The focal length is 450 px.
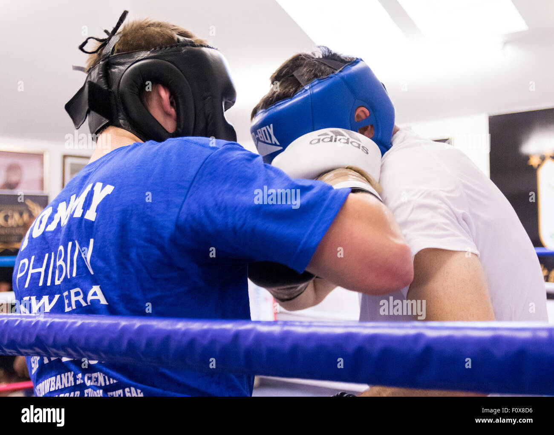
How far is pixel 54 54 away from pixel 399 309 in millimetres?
3958

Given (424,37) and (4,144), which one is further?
(4,144)

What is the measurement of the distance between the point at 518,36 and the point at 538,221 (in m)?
2.10

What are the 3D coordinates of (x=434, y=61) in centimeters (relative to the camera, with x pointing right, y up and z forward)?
(142, 140, 404)

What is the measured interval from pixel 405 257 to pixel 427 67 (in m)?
4.00

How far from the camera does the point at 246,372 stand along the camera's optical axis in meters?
0.50

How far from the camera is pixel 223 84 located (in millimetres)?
1043

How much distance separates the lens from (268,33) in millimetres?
3600

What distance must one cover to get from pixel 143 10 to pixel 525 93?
386 cm

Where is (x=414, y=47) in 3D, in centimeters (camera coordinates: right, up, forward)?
(118, 145, 383)

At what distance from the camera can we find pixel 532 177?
4859 mm

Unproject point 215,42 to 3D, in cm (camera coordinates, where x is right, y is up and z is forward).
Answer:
(-50, 144, 370)

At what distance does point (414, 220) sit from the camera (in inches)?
32.9

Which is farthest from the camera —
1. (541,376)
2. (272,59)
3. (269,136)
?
(272,59)

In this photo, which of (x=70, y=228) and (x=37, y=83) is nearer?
(x=70, y=228)

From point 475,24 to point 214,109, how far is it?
3099 millimetres

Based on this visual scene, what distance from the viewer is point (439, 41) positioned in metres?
3.67

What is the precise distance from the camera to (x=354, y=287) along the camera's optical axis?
641 mm

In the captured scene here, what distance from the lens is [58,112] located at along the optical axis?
17.2 ft

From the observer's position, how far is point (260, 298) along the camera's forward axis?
472 cm

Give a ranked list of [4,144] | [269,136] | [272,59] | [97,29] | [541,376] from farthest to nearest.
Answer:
[4,144] → [272,59] → [97,29] → [269,136] → [541,376]

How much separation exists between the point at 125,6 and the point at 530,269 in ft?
10.4

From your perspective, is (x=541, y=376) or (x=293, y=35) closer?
(x=541, y=376)
